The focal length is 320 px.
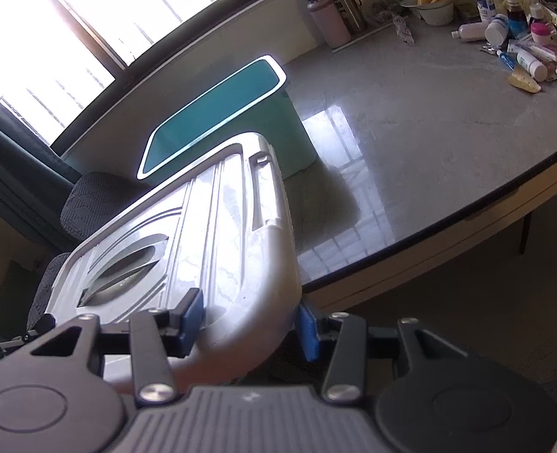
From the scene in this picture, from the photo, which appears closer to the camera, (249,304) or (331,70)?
(249,304)

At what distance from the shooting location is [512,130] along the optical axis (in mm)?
381

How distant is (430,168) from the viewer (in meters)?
0.434

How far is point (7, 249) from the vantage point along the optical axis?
1.143m

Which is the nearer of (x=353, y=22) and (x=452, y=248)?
(x=452, y=248)

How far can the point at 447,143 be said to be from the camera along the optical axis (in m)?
0.444

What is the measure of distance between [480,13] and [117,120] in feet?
4.133

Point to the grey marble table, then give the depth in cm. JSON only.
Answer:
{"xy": [426, 141], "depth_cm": 47.1}

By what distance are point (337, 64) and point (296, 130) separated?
1.409 ft

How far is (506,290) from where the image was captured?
84.7 cm

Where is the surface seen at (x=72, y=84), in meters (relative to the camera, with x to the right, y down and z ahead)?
(-0.834, -0.588, 1.011)

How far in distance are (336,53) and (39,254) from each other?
1.473m

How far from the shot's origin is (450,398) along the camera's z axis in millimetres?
51

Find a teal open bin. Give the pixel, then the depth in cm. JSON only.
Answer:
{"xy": [236, 116], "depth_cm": 46.7}

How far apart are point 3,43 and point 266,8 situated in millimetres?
1100

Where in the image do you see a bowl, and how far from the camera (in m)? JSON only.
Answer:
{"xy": [432, 6], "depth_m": 0.595}

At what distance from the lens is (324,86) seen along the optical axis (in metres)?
0.766

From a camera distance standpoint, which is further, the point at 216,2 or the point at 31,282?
the point at 31,282

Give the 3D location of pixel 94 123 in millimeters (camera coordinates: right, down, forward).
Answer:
(-734, -415, 1079)

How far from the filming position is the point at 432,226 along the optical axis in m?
0.378
